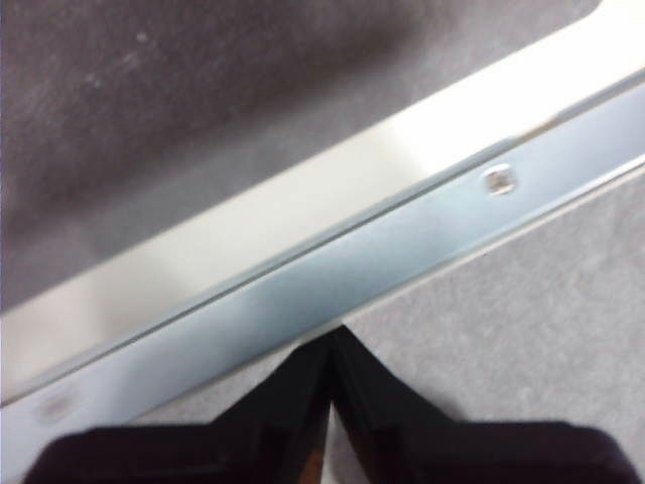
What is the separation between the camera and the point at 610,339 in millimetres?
211

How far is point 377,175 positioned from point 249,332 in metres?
0.07

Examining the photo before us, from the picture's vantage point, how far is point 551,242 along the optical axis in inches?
7.97

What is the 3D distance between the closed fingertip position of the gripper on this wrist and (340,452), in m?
0.10

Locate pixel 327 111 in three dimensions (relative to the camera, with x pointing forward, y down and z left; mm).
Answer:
(186, -53, 1)

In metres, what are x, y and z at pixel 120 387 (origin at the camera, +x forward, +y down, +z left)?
(0.119, 0.038, 0.054)

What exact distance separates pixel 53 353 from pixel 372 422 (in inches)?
5.49

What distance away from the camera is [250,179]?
0.619 feet

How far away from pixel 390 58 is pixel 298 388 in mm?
142

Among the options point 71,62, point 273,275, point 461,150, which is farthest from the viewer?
point 71,62

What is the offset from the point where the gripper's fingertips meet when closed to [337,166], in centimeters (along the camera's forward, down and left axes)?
(4.2, -5.7, -0.2)

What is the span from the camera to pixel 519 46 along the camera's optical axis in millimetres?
186

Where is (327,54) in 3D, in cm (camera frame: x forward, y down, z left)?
(18.3, -7.5, 0.1)

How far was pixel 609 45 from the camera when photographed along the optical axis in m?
0.16

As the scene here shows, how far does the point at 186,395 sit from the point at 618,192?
19.3 cm

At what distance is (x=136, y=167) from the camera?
18.5 centimetres

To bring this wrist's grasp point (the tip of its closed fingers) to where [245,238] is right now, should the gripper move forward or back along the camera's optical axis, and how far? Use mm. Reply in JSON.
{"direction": "forward", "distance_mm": 44}

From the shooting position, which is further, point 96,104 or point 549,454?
point 96,104

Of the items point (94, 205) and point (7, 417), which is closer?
point (7, 417)

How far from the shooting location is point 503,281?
0.20 meters

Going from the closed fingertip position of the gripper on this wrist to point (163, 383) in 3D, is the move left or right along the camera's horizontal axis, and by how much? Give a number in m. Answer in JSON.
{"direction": "left", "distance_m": 0.043}

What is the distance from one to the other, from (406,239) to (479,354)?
115mm

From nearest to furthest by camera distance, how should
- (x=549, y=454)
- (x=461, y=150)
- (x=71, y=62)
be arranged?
(x=549, y=454), (x=461, y=150), (x=71, y=62)

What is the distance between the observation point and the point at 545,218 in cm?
11.3

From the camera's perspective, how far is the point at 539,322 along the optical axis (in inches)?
8.14

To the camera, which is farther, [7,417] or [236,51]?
[236,51]

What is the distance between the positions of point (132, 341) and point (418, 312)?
4.78 inches
